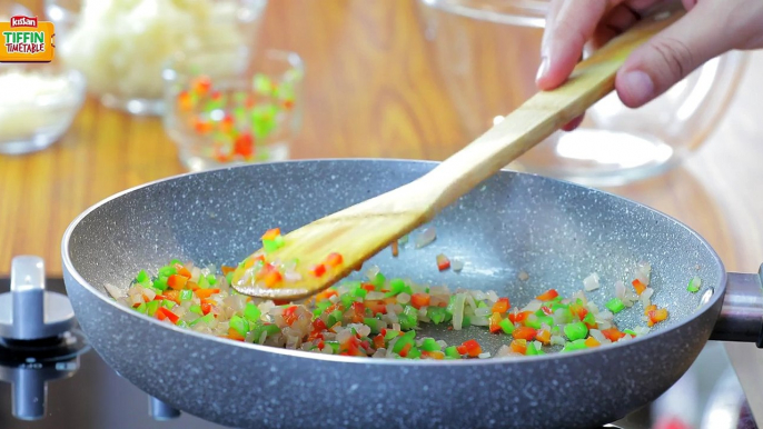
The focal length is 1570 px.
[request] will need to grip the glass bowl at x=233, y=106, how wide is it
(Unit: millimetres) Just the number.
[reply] 90
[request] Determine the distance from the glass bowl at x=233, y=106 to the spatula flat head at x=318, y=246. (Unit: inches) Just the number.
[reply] 16.8
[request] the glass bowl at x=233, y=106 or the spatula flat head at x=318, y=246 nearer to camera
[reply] spatula flat head
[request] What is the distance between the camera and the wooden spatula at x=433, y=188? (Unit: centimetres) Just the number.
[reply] 66.9
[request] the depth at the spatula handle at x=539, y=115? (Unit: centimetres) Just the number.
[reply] 69.9
